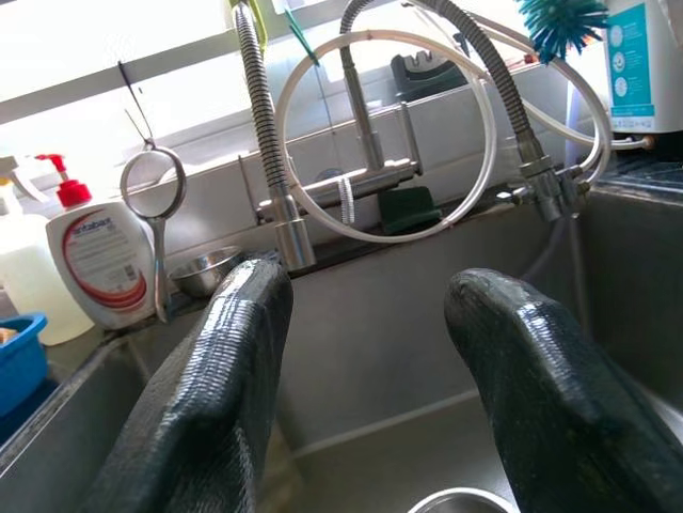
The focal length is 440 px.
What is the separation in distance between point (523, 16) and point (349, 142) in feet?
0.706

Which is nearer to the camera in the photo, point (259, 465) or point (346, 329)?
point (259, 465)

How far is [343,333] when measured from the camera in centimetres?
49.4

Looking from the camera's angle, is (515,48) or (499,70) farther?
(515,48)

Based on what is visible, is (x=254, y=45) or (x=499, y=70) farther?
(x=499, y=70)

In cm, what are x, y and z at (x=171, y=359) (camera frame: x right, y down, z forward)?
(-2.7, 1.5, 6.3)

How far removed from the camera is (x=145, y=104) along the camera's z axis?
513mm

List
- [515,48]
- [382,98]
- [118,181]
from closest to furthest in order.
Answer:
[515,48], [118,181], [382,98]

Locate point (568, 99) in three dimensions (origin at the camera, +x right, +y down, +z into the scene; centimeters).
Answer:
(25.0, -17.8, 48.0)

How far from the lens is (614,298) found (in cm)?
45.8

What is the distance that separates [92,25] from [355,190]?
0.367 metres

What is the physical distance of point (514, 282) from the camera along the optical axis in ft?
0.270

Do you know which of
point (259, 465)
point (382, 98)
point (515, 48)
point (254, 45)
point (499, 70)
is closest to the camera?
point (259, 465)

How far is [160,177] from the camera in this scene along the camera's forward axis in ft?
1.568

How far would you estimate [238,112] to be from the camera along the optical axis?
56.7 cm

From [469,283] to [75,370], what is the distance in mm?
413

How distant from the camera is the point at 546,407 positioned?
61 mm

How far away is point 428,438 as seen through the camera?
50.3cm

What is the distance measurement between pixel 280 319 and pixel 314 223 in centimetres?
38.8

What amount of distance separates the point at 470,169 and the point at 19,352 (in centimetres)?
49.2

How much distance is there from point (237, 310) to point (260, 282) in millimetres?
15

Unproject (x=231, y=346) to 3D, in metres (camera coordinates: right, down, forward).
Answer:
(-0.017, 0.013, 0.063)

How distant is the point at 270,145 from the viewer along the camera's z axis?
0.918 feet
